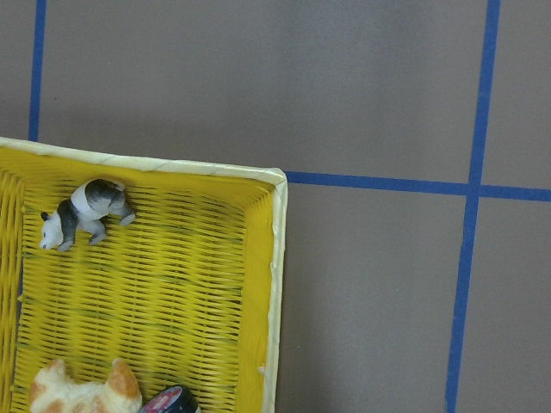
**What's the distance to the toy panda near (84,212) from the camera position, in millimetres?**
335 mm.

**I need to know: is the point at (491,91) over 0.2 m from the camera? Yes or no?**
Yes.

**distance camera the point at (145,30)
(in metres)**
0.36 m.

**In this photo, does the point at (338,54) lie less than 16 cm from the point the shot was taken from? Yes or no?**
No.

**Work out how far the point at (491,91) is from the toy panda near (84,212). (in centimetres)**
35 cm.

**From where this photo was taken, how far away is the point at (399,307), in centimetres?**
34 cm.

